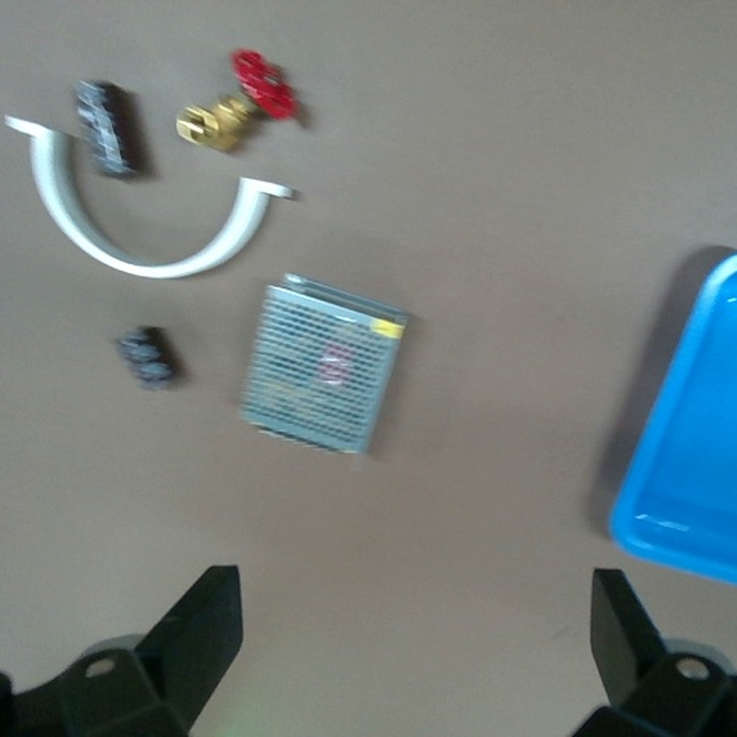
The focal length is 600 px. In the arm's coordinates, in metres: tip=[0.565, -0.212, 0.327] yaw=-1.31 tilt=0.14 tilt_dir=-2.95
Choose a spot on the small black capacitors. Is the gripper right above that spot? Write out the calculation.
Small black capacitors: at (149, 355)
Going straight down, the gripper lands at: (443, 360)
Error right in the picture ≈ -0.231 m
Error up in the picture ≈ 0.012 m
Picture right, in the arm's axes = (cos(yaw), sin(yaw)) = (cos(-1.31), sin(-1.31)) = (0.258, -0.966)
Picture up, in the arm's axes = (-sin(yaw), cos(yaw)) = (0.966, 0.258)
Move = error right × picture right + error up × picture up = -0.231 × (0.258, -0.966) + 0.012 × (0.966, 0.258) = (-0.048, 0.226) m
New position = tip + move = (0.565, -0.212) + (-0.048, 0.226) = (0.517, 0.014) m
Length of the move = √((-0.048)² + 0.226²) = 0.231 m
Lined up (within 0.02 m)? 0.231 ≥ 0.02, so no
